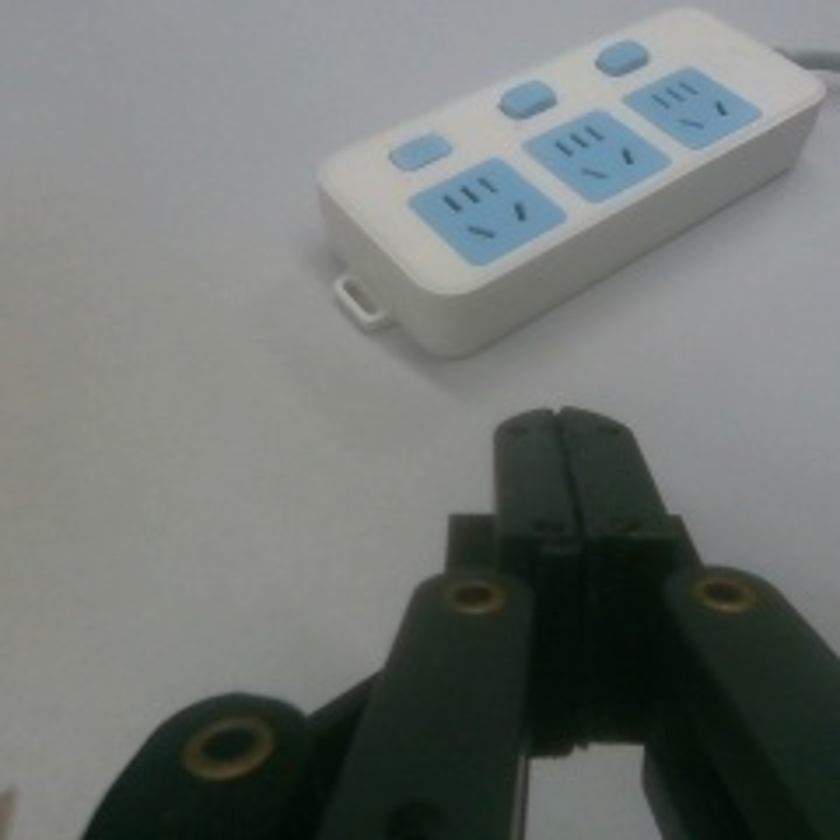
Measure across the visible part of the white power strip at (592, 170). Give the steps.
Physical size ~ 17.4 cm
Endpoints: (338, 280), (811, 77)
Size in the image = sqrt((811 - 338)**2 + (280 - 77)**2) = 515 px
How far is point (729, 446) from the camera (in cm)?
21.0
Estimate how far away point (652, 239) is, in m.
0.243
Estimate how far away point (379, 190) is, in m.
0.220
